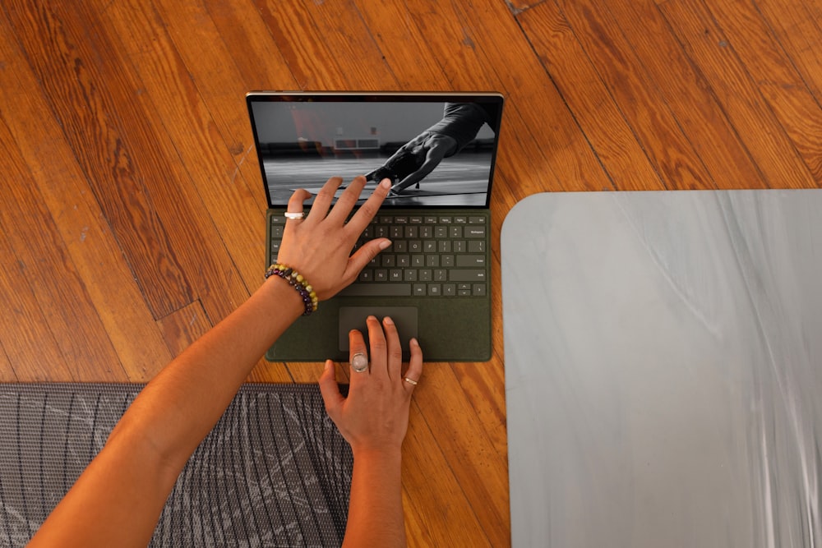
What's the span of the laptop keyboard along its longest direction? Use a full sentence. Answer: The maximum extent of the laptop keyboard is roughly 276 mm.
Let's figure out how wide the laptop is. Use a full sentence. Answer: The width of the laptop is 304 mm.
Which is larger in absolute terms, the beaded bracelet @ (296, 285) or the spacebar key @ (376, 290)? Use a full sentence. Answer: Of the two objects, the beaded bracelet @ (296, 285) and the spacebar key @ (376, 290), the larger is the spacebar key.
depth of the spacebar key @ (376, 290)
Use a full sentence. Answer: The depth of the spacebar key @ (376, 290) is 817 mm.
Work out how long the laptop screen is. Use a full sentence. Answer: A ruler laid along the laptop screen would read about 279 mm.
